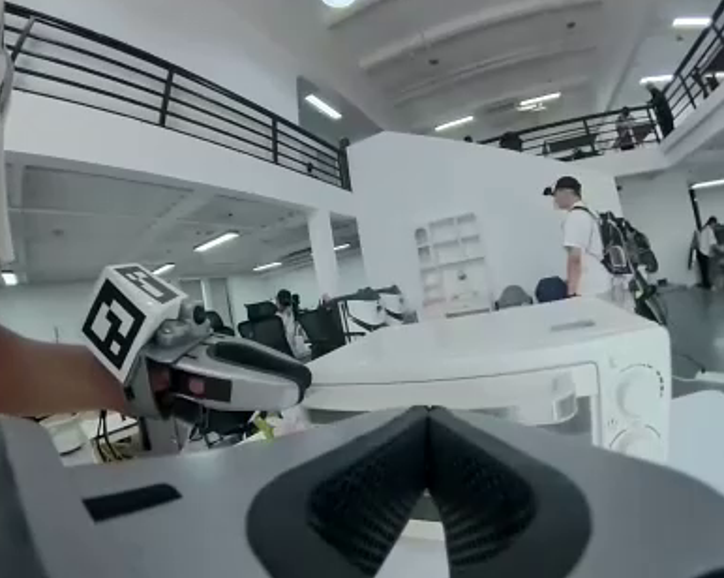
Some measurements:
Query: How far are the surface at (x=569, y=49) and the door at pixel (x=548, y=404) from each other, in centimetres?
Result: Approx. 815.8 cm
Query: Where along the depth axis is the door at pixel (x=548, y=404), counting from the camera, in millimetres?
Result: Approx. 191 mm
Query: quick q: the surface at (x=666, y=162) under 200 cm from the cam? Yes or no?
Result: No
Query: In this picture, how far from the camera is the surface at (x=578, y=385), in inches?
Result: Approx. 7.9 in
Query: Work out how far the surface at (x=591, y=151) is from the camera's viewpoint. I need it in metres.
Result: Approx. 3.939 m
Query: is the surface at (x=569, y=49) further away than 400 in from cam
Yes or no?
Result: No
